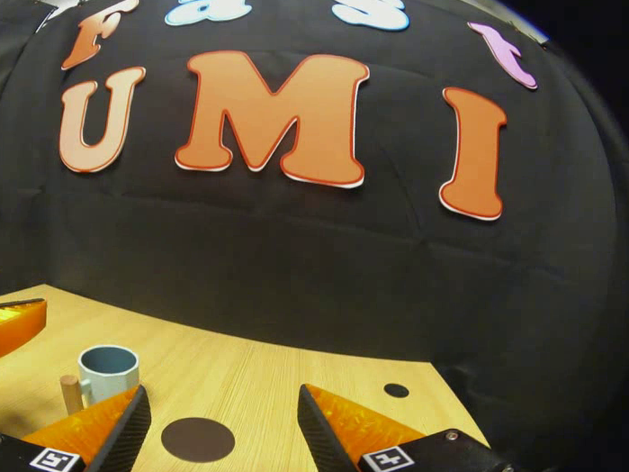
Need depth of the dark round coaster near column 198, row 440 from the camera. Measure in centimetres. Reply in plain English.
Looking through the camera, the dark round coaster near column 198, row 440 is about 23.7 centimetres away.
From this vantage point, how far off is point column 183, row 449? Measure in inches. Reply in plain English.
Point column 183, row 449 appears at a camera distance of 8.4 inches.
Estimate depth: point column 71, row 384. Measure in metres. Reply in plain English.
The camera is separated from point column 71, row 384 by 0.165 metres.
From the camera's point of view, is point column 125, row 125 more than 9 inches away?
Yes
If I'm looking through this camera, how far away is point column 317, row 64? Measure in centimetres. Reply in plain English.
Point column 317, row 64 has a depth from the camera of 47.0 centimetres.
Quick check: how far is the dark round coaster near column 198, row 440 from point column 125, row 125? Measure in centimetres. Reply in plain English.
Point column 125, row 125 lies at a distance from the dark round coaster near column 198, row 440 of about 68.7 centimetres.
